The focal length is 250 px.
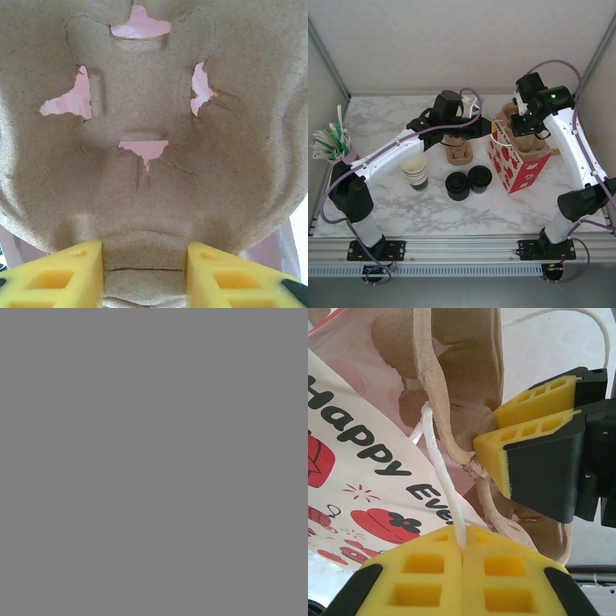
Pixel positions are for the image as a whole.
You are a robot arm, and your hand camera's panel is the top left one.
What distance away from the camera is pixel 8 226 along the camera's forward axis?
8.1 cm

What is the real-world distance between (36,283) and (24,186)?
1.21 inches

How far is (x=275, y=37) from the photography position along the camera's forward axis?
71mm

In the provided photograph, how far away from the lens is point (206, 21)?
8.1 centimetres

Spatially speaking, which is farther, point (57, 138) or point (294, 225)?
point (294, 225)

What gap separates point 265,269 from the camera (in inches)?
2.74

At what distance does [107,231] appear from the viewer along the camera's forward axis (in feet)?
0.281

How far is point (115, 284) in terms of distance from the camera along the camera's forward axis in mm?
83

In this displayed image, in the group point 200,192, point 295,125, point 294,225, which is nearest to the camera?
point 295,125

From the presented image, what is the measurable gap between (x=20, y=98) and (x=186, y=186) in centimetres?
6.4

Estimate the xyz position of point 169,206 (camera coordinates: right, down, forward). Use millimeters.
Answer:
(6, 19, 90)

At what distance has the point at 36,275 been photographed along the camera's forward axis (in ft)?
0.218

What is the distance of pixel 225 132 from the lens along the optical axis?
9.1 centimetres

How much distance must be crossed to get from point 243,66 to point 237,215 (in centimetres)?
4.9

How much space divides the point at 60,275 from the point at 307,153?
0.080 m

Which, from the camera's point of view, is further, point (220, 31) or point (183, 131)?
point (183, 131)

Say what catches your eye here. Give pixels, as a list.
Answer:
- carrier (143, 115)

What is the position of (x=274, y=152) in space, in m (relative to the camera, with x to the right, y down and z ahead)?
(0.036, 0.000, 0.078)
